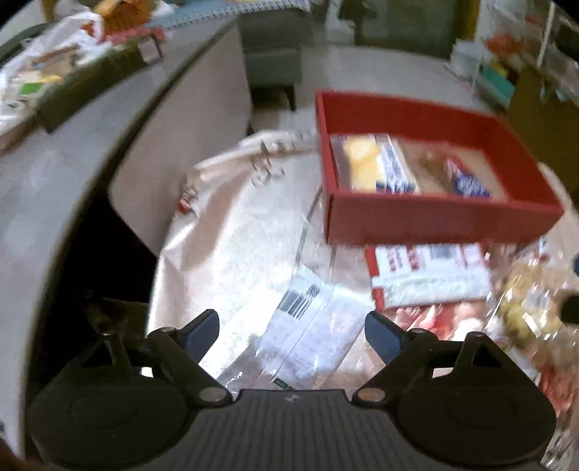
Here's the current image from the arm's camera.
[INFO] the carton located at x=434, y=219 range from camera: 207 millimetres
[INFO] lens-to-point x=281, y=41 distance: 591 millimetres
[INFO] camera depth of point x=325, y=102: 295 millimetres
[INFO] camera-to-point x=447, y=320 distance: 205 millimetres
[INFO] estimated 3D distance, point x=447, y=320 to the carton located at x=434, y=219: 90 millimetres
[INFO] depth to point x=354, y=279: 230 millimetres
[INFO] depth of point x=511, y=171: 271 millimetres
